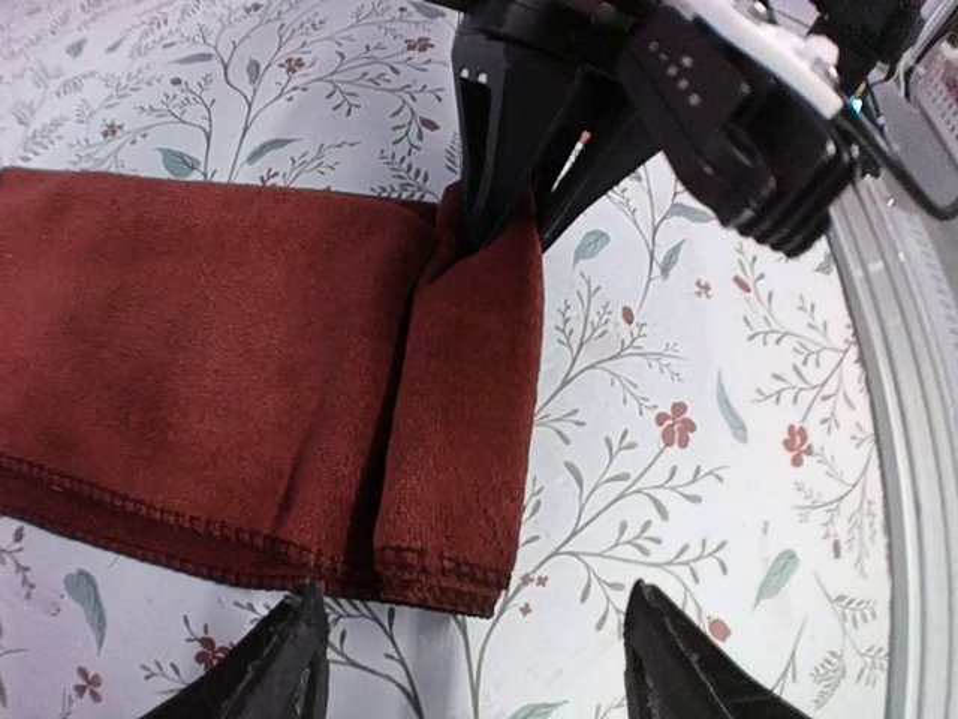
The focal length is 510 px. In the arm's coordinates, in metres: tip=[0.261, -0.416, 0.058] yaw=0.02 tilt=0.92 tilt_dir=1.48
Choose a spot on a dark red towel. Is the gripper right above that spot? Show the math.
Dark red towel: pixel (264, 388)
Where the gripper would land: (466, 607)
Error right in the image ~ -0.061 m
Error up in the image ~ 0.061 m
Image right, in the arm's axes = (cos(yaw), sin(yaw)) = (cos(0.02), sin(0.02)) = (1.000, 0.020)
Image up, in the arm's axes = (-sin(yaw), cos(yaw)) = (-0.020, 1.000)
Move = error right * image right + error up * image up = -0.061 * (1.000, 0.020) + 0.061 * (-0.020, 1.000) = (-0.062, 0.060) m
New position = tip + move = (0.261, -0.416) + (-0.062, 0.060) = (0.199, -0.356) m
Distance to move = sqrt((-0.062)**2 + 0.060**2) = 0.086 m
Lined up (within 0.02 m)? 0.086 >= 0.02, so no
